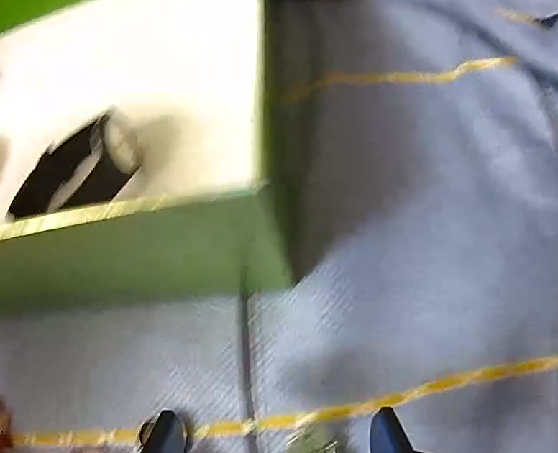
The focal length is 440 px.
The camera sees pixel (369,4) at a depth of 0.268m.
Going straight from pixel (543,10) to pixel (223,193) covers 0.254m.
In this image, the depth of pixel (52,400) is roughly 0.166m.
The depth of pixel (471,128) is 0.201m.
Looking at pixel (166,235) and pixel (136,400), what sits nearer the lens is pixel (166,235).
